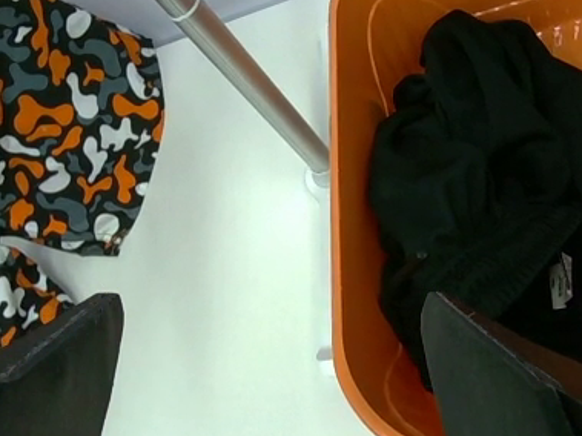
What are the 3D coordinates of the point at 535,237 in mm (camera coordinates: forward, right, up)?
(358, 144, -11)

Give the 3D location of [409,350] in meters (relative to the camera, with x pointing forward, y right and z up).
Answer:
(0.369, 0.072, -0.082)

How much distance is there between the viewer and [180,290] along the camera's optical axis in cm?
61.0

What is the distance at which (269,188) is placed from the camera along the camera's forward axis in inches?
24.22

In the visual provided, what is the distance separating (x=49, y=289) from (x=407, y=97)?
1.463 ft

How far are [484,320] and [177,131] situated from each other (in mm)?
625

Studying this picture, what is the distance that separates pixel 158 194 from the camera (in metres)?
0.681

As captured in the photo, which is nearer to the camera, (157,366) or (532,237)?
(532,237)

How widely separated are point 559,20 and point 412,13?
12.9cm

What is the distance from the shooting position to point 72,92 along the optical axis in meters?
0.725

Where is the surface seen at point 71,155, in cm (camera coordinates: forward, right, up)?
(72.1, -26.6, 7.5)

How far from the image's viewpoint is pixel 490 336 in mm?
109

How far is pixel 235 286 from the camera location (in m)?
0.583

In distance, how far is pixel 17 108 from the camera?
2.261 feet

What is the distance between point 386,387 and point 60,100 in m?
0.553

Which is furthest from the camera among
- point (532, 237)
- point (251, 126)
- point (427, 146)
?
point (251, 126)

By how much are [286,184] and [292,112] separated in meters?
0.143

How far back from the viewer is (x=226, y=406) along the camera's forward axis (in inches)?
20.99

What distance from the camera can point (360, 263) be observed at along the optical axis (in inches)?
14.66

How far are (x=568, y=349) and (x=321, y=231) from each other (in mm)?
240

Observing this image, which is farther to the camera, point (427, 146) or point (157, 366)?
point (157, 366)

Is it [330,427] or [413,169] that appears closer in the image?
[413,169]

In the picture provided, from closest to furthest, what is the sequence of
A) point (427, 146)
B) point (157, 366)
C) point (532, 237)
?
point (532, 237)
point (427, 146)
point (157, 366)
